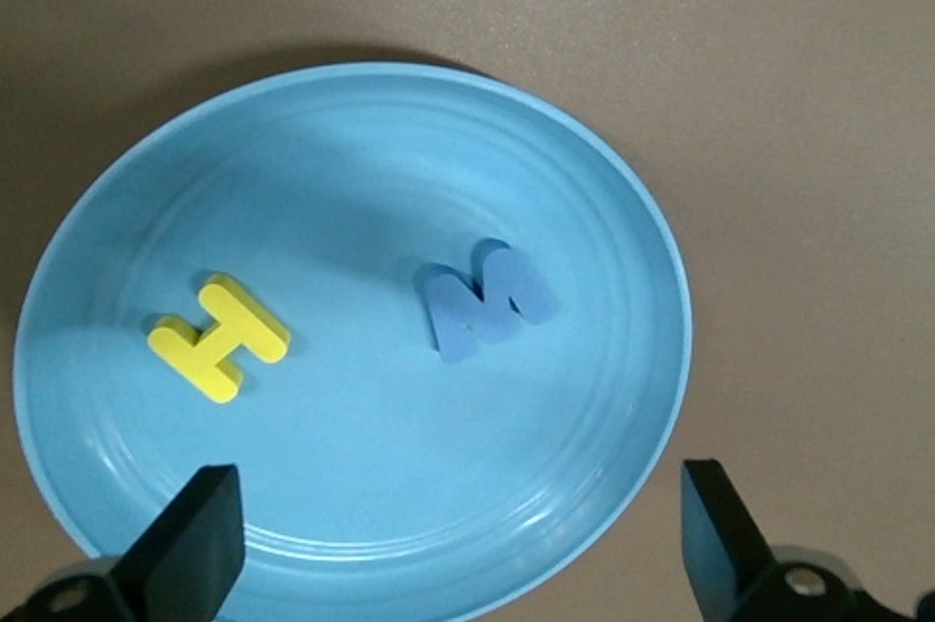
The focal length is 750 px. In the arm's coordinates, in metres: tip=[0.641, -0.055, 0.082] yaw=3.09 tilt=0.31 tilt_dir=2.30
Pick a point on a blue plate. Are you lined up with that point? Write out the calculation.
Blue plate: at (420, 485)
Going straight down, the gripper lands at: (419, 305)
Offset right in the image: about -0.003 m
Offset up in the image: about -0.068 m
Image right, in the arm's axes = (cos(yaw), sin(yaw)) = (cos(3.09), sin(3.09)) = (-0.999, 0.052)
Image up, in the arm's axes = (-sin(yaw), cos(yaw)) = (-0.052, -0.999)
Move = offset right * image right + offset up * image up = -0.003 * (-0.999, 0.052) + (-0.068) * (-0.052, -0.999) = (0.007, 0.068) m
Goal = tip + move = (0.641, -0.055) + (0.007, 0.068) = (0.648, 0.013) m
Distance to move = sqrt(0.007^2 + 0.068^2) = 0.068 m
Lined up (within 0.02 m)? 0.068 >= 0.02, so no
